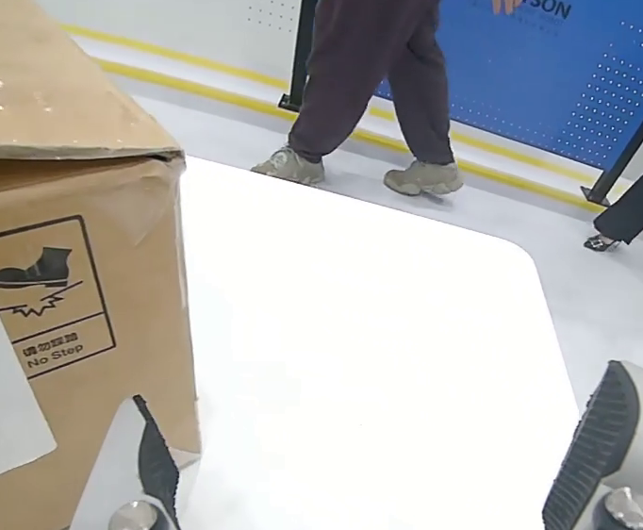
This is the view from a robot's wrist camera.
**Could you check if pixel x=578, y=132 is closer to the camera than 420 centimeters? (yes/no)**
yes

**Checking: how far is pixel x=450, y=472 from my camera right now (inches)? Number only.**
9.4

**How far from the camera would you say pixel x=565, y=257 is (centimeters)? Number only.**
159.4

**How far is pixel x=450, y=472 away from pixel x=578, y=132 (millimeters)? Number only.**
2180

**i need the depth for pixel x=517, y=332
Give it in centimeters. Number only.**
34.2

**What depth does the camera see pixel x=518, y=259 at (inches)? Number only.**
16.9

